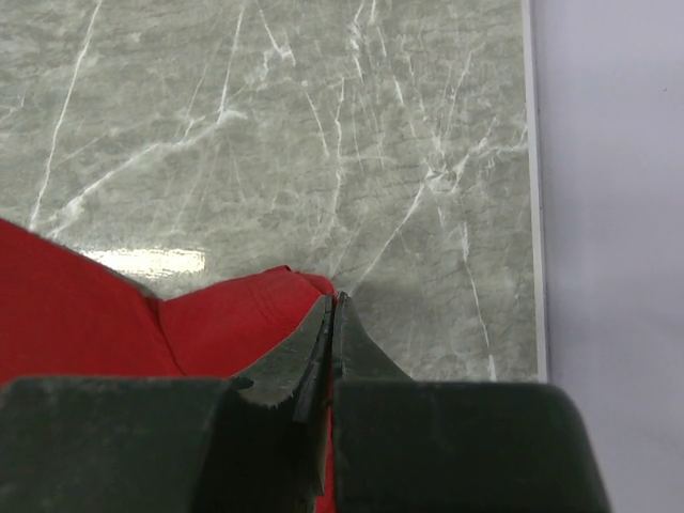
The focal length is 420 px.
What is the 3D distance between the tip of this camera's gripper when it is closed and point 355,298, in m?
0.188

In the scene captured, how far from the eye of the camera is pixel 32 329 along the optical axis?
0.298 meters

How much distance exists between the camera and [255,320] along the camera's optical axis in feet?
0.954

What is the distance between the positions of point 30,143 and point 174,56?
0.430 feet

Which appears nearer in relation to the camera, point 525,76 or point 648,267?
point 648,267

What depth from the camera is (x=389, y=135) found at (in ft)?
1.140

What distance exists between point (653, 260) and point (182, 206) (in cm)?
33.2

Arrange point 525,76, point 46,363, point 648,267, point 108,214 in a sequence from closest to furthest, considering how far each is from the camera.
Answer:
point 648,267
point 46,363
point 108,214
point 525,76

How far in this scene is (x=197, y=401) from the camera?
0.033 meters

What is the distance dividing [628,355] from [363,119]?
0.260m

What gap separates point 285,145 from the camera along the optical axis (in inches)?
13.38

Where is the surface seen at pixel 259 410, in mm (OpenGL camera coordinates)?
(-10, -16, -44)

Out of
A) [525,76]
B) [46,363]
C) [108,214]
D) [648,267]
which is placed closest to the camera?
[648,267]

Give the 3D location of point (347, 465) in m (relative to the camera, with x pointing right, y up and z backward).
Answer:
(0.000, -0.015, -0.030)

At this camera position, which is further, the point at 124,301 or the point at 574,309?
the point at 574,309

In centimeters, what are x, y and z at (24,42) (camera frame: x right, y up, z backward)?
(-25.8, 16.8, -32.9)

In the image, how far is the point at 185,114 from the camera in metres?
0.335

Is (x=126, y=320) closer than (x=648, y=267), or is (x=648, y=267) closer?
(x=648, y=267)

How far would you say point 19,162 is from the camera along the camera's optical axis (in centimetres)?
32.2

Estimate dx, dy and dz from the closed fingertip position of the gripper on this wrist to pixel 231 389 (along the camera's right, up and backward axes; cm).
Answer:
(-0.6, 0.6, 11.1)

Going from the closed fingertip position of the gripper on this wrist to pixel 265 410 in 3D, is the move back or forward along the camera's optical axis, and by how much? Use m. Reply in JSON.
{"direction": "back", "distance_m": 0.105}

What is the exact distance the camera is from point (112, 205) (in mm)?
326

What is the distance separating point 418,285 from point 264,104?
0.193 meters

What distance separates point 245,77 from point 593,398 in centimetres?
37.0

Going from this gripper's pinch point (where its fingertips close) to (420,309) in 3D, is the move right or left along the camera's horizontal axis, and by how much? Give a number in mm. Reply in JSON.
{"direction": "right", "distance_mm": 62}

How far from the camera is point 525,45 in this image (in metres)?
0.363

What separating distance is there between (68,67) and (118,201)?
0.115 m
